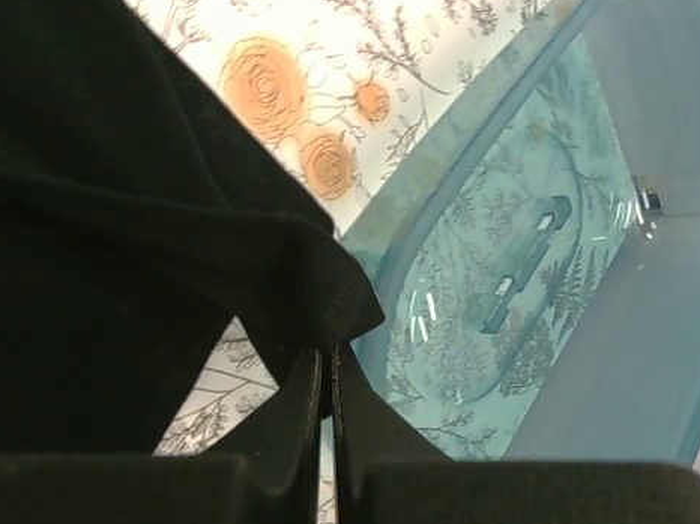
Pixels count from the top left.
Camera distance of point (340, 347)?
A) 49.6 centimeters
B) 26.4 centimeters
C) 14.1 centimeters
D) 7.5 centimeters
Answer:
C
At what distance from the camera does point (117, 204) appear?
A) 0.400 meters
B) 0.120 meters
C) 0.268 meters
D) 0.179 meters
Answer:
D
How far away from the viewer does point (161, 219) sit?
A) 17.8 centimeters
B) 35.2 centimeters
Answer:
A
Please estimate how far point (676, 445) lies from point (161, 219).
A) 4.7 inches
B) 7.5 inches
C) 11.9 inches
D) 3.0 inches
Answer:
C
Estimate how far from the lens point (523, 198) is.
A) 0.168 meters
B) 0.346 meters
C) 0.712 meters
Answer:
B
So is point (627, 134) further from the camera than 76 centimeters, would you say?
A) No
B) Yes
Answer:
A
